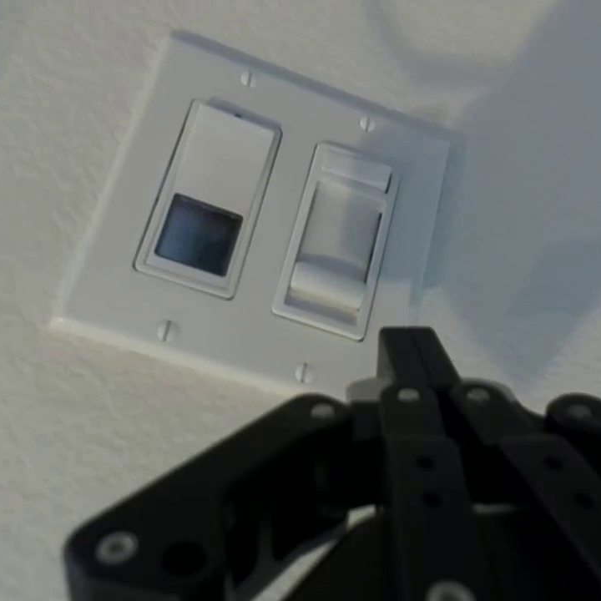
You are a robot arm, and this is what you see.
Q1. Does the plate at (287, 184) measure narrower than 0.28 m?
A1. Yes

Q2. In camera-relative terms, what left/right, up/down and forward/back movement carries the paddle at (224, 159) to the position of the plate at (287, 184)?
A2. Right 0.022 m, down 0.008 m and forward 0.003 m

